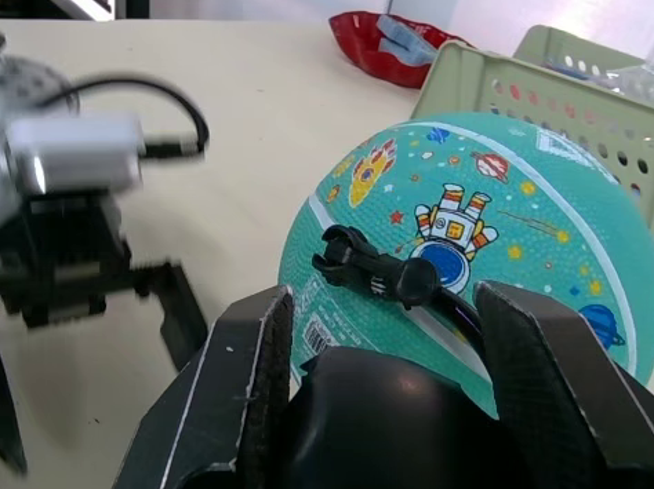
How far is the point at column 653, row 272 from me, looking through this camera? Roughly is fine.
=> 21 centimetres
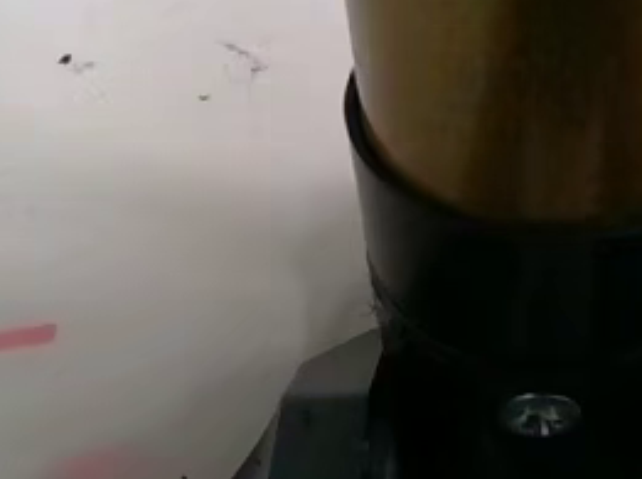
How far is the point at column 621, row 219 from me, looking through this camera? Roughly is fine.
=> 6 centimetres
